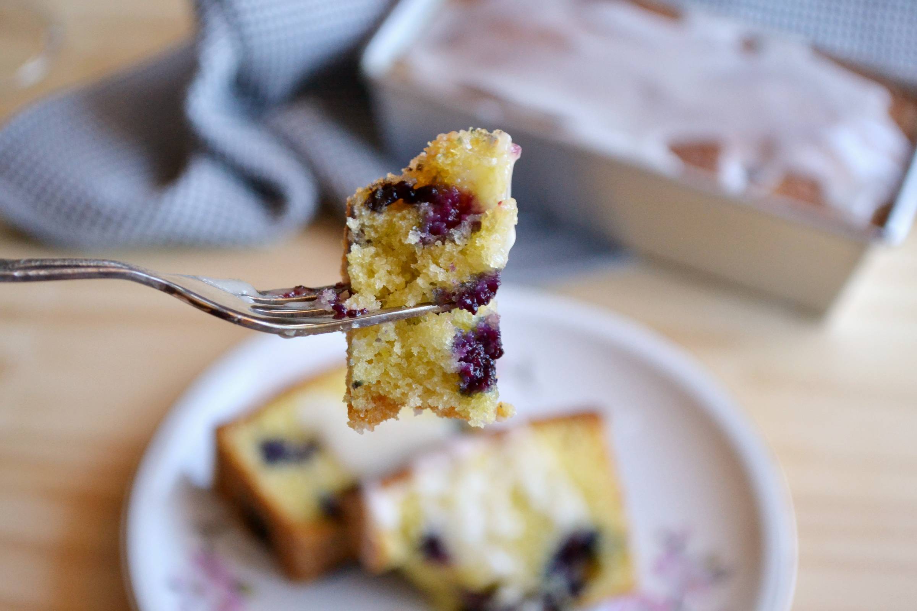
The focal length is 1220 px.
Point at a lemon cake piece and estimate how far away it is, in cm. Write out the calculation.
Position in the image: (424, 267)
Edges: (410, 407), (457, 132)
Size in pixels = √((457 − 410)² + (407 − 132)²) = 279 px
True size ≈ 4.7 cm
Depth = focal length × true size ÷ size in pixels = 1220 × 4.7 ÷ 279 = 20.6 cm
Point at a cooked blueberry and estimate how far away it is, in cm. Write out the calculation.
Position in the image: (431, 207)
Edges: (370, 192), (480, 218)
Size in pixels = √((480 − 370)² + (218 − 192)²) = 113 px
True size ≈ 1.9 cm
Depth = focal length × true size ÷ size in pixels = 1220 × 1.9 ÷ 113 = 20.5 cm
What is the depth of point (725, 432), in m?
0.291
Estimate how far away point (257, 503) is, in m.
0.280
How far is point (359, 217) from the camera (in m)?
0.203
